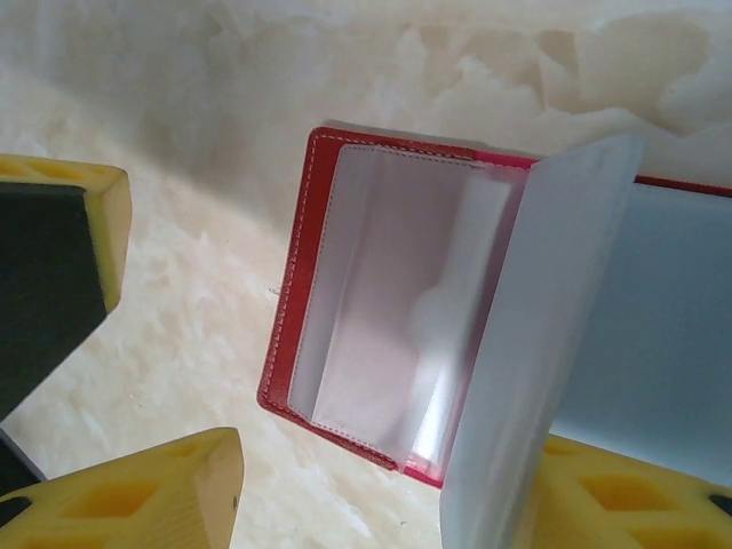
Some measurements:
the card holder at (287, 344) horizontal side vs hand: Left.
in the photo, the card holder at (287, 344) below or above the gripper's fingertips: Above.
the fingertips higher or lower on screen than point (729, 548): Higher.
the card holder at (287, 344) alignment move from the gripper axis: 1 inch left, 1 inch down.
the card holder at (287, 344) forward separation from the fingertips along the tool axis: 3 inches.
